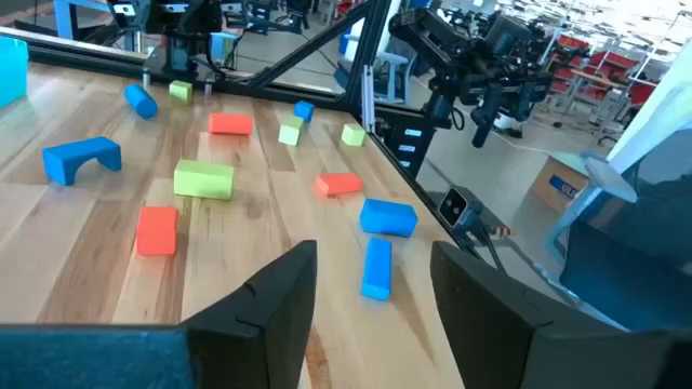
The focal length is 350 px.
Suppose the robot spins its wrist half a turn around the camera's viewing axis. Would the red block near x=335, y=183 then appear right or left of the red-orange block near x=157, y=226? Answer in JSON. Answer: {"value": "left"}
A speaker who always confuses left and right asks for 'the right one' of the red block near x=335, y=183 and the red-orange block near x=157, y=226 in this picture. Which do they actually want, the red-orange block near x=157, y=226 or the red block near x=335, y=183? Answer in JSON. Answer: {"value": "the red-orange block"}
